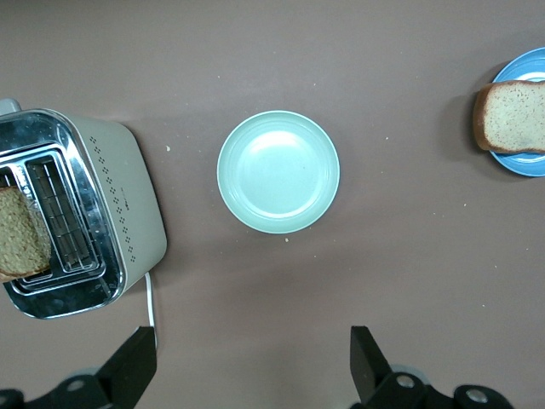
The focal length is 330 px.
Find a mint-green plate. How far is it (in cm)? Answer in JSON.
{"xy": [278, 170], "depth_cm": 54.8}
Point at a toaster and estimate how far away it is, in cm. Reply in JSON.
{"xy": [129, 196], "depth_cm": 45.4}
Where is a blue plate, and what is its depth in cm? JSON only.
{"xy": [521, 163], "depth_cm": 53.4}
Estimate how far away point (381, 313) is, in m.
0.59
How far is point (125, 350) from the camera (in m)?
0.12
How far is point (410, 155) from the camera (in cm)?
54.8
